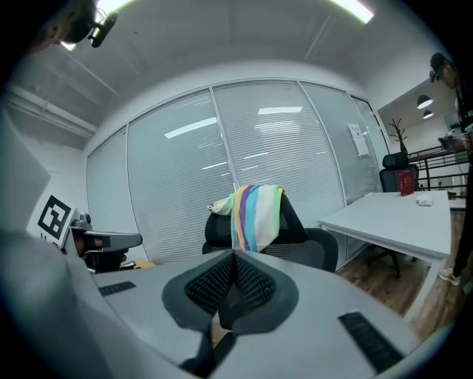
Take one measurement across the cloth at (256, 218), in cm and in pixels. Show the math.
Real size ≈ 18.8 cm
Opposite edges: (240, 188), (270, 242)
Apparent size = √((270 − 240)² + (242 − 188)²) = 62 px
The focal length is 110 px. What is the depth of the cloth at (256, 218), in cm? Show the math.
Depth = focal length × real size ÷ apparent size = 110 × 18.8 ÷ 62 = 33.4 cm
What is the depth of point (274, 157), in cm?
89.1
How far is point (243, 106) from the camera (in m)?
0.903
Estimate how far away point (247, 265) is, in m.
0.088
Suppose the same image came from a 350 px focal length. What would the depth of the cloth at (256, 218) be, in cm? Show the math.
Depth = focal length × real size ÷ apparent size = 350 × 18.8 ÷ 62 = 106.1 cm
